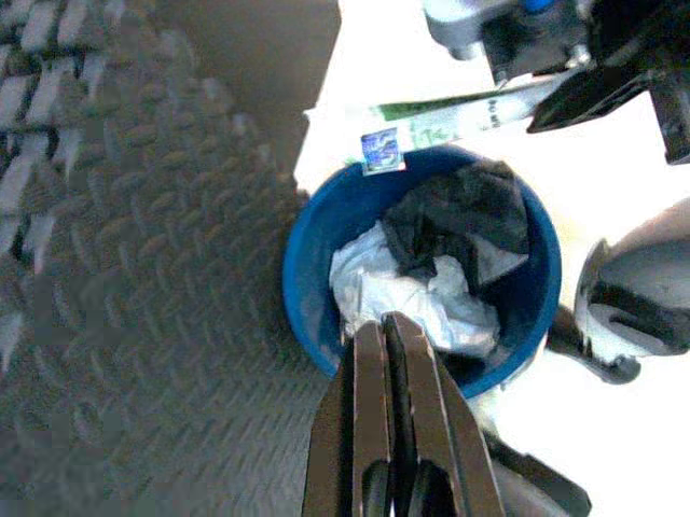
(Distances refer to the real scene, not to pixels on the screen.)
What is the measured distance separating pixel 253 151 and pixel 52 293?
26.2cm

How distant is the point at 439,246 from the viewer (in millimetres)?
617

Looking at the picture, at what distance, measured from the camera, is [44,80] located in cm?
24.5

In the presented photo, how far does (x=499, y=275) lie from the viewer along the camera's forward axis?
546 millimetres

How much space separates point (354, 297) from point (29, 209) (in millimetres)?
443

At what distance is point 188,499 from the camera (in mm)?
334

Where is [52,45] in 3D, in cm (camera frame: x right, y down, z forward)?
(-17.7, -12.7, 26.1)

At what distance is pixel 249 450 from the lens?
0.435 m

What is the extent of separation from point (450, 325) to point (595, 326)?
0.207m

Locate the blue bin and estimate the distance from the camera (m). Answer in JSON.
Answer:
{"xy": [323, 323], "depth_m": 0.575}

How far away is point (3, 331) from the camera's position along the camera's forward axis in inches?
8.33

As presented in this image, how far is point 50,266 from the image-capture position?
231 mm

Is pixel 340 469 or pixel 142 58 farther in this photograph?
pixel 142 58

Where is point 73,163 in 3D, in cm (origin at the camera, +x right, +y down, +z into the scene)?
(-15.5, -5.3, 24.6)

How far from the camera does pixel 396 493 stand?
0.070 m

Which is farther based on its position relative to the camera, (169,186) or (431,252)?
(431,252)

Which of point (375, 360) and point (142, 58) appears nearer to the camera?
point (375, 360)

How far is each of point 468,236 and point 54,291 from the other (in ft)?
1.486
